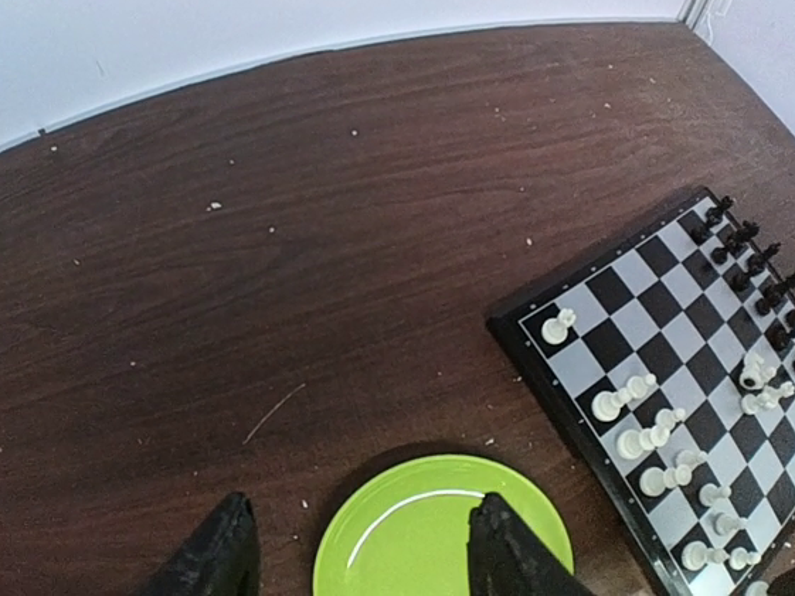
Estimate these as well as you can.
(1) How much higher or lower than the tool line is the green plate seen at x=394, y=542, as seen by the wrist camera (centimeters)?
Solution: down by 16
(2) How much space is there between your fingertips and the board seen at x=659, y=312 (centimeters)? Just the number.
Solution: 31
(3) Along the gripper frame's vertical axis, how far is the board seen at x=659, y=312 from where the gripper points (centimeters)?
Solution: down by 7
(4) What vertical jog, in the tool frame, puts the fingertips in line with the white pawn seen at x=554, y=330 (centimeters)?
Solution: down by 7
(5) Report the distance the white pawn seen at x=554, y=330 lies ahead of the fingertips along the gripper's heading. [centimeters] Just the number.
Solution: 19
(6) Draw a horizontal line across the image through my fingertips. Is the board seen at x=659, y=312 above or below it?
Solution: above
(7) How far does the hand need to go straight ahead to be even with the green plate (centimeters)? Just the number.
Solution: 10
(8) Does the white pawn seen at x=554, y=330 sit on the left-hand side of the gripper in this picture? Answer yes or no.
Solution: no
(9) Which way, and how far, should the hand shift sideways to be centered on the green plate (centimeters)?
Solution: right by 2
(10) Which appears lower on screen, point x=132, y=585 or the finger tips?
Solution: point x=132, y=585
